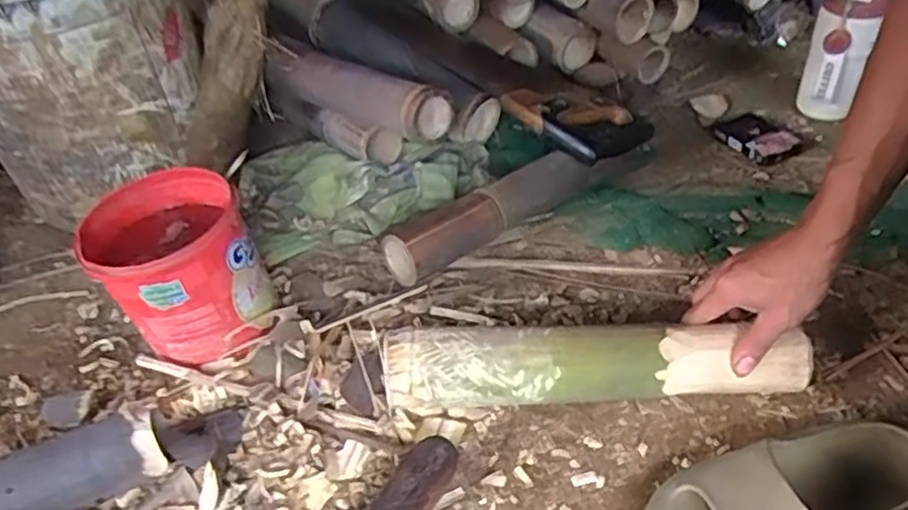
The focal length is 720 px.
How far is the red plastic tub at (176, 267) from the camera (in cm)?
69.1
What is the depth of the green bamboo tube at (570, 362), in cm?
62.0
